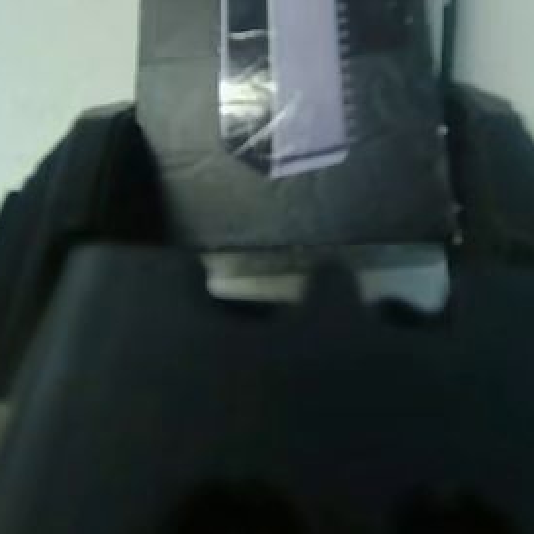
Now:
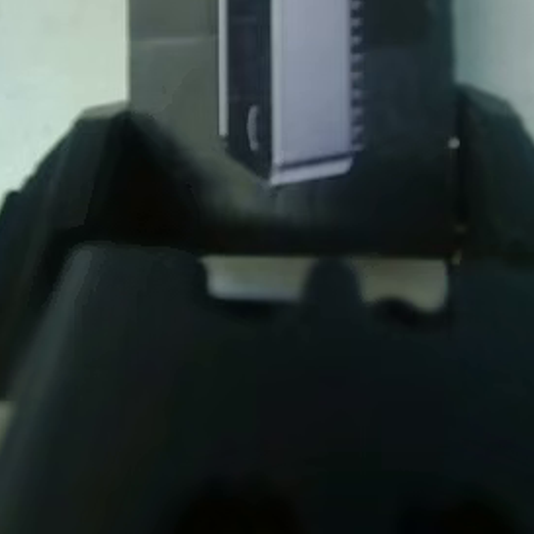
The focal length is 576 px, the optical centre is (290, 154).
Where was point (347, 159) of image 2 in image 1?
moved
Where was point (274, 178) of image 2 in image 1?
moved
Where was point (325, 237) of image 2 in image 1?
moved
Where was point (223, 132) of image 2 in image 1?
moved
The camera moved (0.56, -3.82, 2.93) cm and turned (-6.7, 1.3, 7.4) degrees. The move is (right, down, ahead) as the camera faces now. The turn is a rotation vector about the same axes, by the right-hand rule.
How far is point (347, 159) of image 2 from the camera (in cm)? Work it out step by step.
Same point in image 1: it moved, so can't triangulate
Depth: about 9.1 cm
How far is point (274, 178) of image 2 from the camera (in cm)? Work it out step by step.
Same point in image 1: it moved, so can't triangulate
Depth: about 9.2 cm
